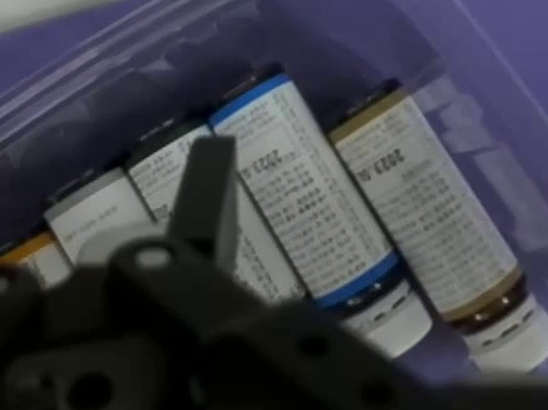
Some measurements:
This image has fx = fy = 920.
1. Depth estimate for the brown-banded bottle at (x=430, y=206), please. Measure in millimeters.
226
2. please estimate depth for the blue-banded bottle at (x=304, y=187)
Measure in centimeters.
22.5
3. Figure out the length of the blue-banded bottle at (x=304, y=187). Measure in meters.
0.075
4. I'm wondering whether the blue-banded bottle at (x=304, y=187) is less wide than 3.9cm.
Yes.
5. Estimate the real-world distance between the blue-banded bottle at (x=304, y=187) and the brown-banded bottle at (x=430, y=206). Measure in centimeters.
3.1
